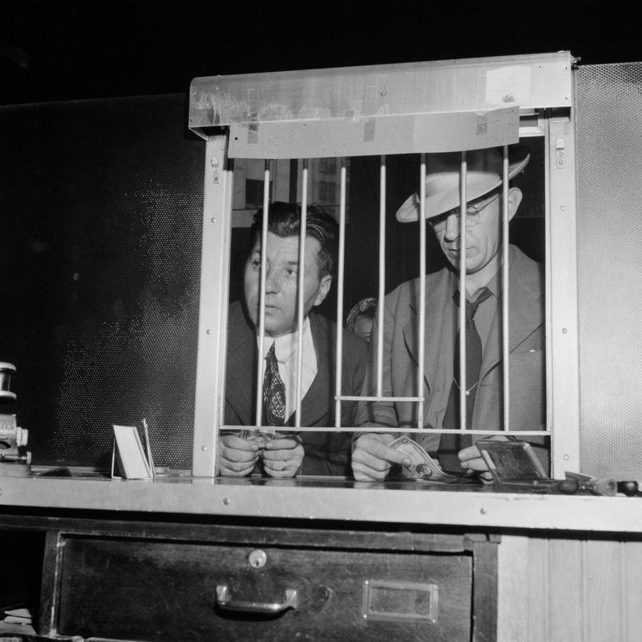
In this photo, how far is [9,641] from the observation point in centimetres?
124

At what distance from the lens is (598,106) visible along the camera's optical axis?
158 cm

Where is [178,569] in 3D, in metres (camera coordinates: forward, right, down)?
(1.24, -0.23, 0.40)

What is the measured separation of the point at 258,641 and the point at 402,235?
35.8 inches

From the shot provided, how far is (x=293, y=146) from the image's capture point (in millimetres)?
1642

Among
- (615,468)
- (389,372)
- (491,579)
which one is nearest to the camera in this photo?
(491,579)

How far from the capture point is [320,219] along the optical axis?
5.85 feet

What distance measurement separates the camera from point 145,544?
127 cm

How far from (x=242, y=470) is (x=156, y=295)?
1.43 feet

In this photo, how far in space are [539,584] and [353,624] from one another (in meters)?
0.30

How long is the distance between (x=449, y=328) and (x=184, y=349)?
589mm

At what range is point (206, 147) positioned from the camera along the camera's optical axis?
1758 mm

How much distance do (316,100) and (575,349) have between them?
75 cm

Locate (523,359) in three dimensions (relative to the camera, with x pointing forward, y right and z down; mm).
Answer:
(1601, 421, 81)

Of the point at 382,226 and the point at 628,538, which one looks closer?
the point at 628,538

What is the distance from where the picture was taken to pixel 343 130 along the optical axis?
1.62m

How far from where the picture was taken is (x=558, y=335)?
1.52m

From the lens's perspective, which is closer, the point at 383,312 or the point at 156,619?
the point at 156,619

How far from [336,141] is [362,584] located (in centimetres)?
90

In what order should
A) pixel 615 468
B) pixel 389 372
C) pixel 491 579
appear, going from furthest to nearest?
pixel 389 372 → pixel 615 468 → pixel 491 579

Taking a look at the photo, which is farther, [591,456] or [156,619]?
[591,456]

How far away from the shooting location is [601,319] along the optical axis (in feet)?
4.99

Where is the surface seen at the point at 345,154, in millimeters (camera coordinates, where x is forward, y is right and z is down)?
(1602, 51, -347)
